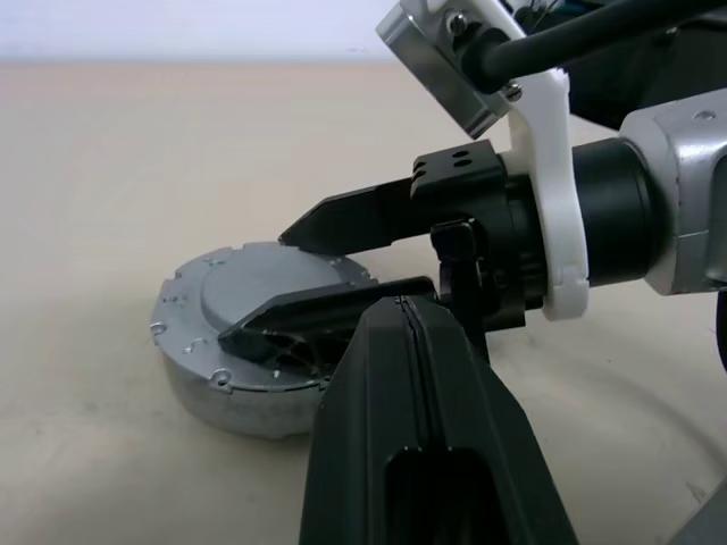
[INFO] the point at (517, 69) observed depth: 3.8 in
[INFO] the point at (562, 293) observed depth: 5.1 in
[INFO] the point at (181, 376) observed depth: 5.7 in
[INFO] the point at (521, 386) observed depth: 7.6 in
[INFO] the point at (81, 405) observed depth: 6.4 in
[INFO] the point at (591, 284) observed depth: 5.5 in
[INFO] the point at (108, 391) observed depth: 6.6 in
[INFO] point-to-point distance the point at (108, 391)–the point at (562, 293): 6.4 in
